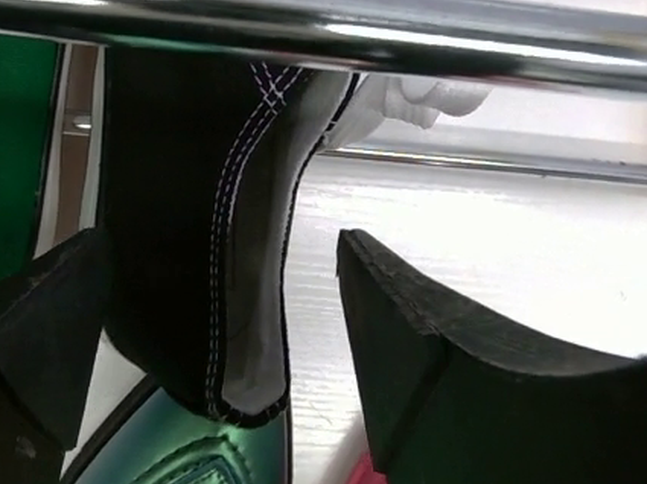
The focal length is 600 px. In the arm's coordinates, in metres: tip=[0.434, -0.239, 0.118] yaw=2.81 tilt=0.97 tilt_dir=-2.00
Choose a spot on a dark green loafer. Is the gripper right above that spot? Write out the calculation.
Dark green loafer: pixel (159, 471)
Where the gripper would land: (221, 240)
Gap right in the image ≈ -0.017 m
Gap up in the image ≈ -0.078 m
Image right, in the arm's axes = (cos(yaw), sin(yaw)) = (cos(2.81), sin(2.81)) = (-0.946, 0.326)
Image up, in the arm's axes = (-sin(yaw), cos(yaw)) = (-0.326, -0.946)
Move = gap right * image right + gap up * image up = -0.017 * (-0.946, 0.326) + (-0.078) * (-0.326, -0.946) = (0.042, 0.068) m
New position = tip + move = (0.434, -0.239) + (0.042, 0.068) = (0.476, -0.171) m
Length of the move = sqrt(0.042^2 + 0.068^2) = 0.080 m
Lined up (within 0.02 m)? 0.080 >= 0.02, so no
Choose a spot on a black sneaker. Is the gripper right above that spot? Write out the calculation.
Black sneaker: pixel (209, 137)
Where the gripper would land: (221, 240)
Gap right in the image ≈ -0.003 m
Gap up in the image ≈ 0.027 m
Image right, in the arm's axes = (cos(yaw), sin(yaw)) = (cos(2.81), sin(2.81)) = (-0.946, 0.326)
Image up, in the arm's axes = (-sin(yaw), cos(yaw)) = (-0.326, -0.946)
Move = gap right * image right + gap up * image up = -0.003 * (-0.946, 0.326) + 0.027 * (-0.326, -0.946) = (-0.006, -0.027) m
New position = tip + move = (0.434, -0.239) + (-0.006, -0.027) = (0.428, -0.266) m
Length of the move = sqrt((-0.006)^2 + (-0.027)^2) = 0.028 m
Lined up (within 0.02 m)? 0.028 >= 0.02, so no
